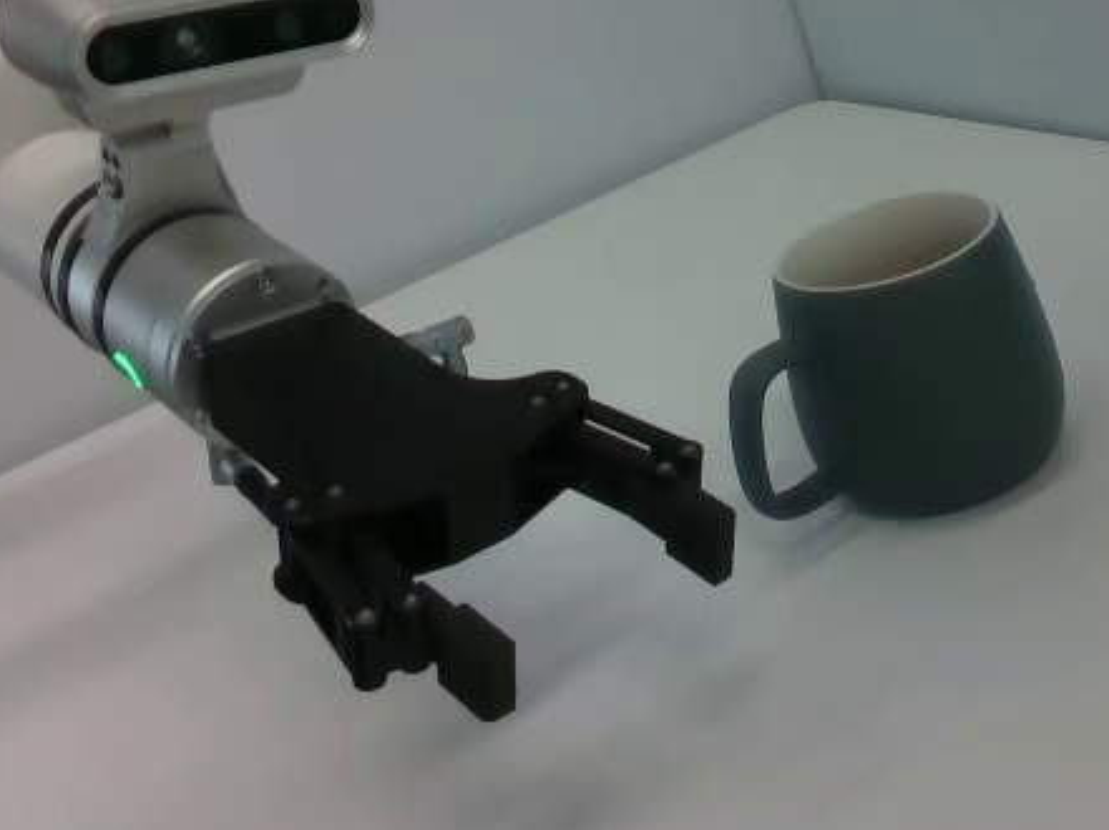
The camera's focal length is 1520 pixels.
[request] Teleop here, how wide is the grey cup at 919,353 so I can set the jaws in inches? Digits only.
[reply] 4.1
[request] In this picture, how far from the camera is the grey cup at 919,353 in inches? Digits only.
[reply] 19.0
